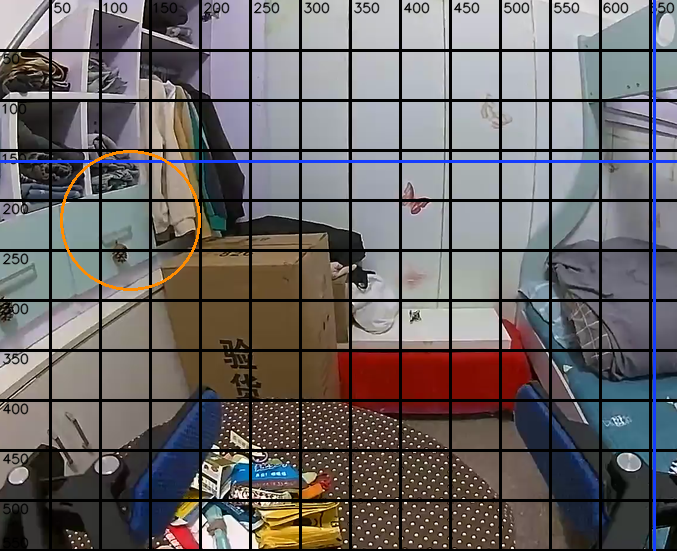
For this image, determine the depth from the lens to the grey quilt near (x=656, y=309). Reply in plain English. Approximately 83.7 cm.
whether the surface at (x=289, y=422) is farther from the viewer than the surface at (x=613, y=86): Nope.
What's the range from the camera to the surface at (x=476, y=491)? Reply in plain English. I'd say 36.5 cm.
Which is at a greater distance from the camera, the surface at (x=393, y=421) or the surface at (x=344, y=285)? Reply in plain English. The surface at (x=344, y=285) is deeper.
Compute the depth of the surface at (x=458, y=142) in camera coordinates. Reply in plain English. 139.0 cm from the camera.
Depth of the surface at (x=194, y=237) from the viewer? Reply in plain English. 127.1 cm from the camera.
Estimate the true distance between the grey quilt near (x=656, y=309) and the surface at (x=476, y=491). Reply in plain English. I get 98.8 cm.
